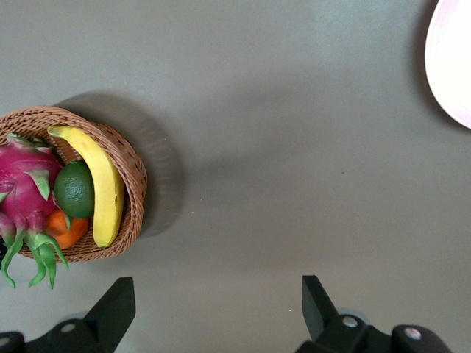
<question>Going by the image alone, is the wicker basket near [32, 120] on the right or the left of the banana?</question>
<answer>left</answer>
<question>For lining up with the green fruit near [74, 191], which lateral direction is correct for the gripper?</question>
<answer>left</answer>
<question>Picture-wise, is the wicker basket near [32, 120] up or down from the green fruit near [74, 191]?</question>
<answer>up</answer>
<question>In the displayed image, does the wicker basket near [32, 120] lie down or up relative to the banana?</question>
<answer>up</answer>
